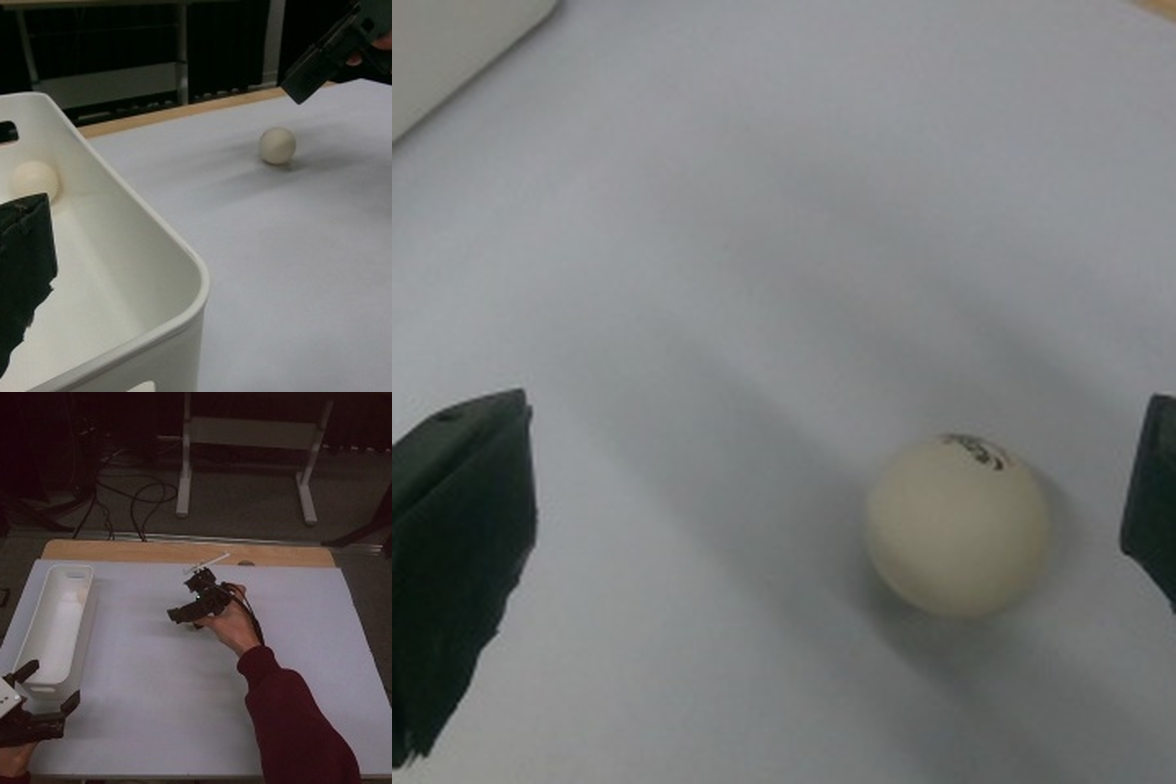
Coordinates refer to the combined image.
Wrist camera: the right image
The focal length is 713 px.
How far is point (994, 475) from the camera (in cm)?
14.5
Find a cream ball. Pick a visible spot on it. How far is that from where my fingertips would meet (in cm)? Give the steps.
Where the fingertips would meet: at (813, 432), depth ≈ 11.2 cm
Cream ball: at (959, 524), depth ≈ 14.3 cm
Forward = object depth - fingertip depth = 14.3 - 11.2 = 3.1 cm
Right of the fingertips ≈ 3.2 cm
Down from the fingertips ≈ 2.0 cm
Distance = sqrt(forward^2 + right^2 + down^2) = sqrt(3.1^2 + 3.2^2 + 2.0^2) = 4.9 cm
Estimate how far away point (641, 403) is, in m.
0.202
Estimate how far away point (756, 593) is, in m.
0.179
